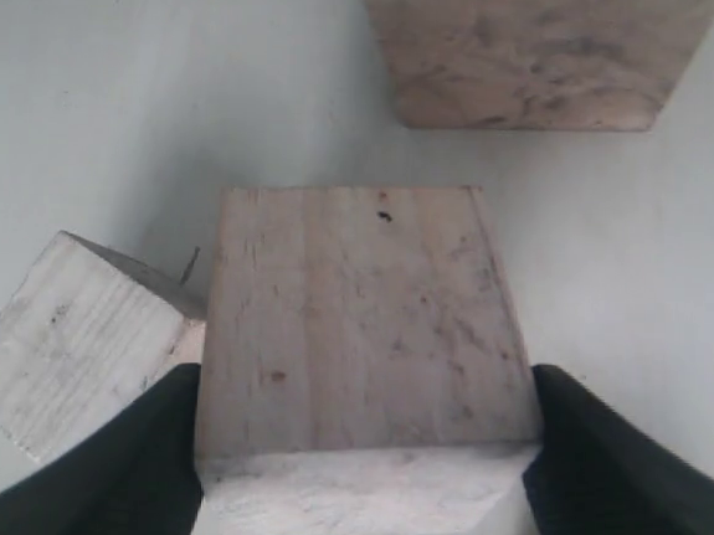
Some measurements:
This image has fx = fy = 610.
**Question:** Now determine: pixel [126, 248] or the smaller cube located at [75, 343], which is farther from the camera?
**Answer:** pixel [126, 248]

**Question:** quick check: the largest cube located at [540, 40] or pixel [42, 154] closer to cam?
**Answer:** the largest cube located at [540, 40]

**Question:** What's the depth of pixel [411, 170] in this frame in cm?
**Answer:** 20.3 centimeters

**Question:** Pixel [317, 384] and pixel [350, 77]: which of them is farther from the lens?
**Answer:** pixel [350, 77]

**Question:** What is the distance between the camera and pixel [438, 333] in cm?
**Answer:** 10.7 centimeters

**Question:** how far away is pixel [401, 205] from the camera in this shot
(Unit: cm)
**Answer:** 12.7 centimeters

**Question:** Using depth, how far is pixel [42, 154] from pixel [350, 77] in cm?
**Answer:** 12.5 centimeters

